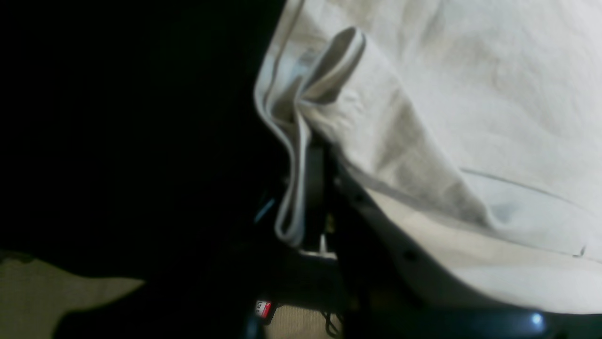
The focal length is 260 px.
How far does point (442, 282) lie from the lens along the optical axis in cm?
5.7

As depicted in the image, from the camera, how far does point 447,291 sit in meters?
0.055

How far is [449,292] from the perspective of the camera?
5.5cm
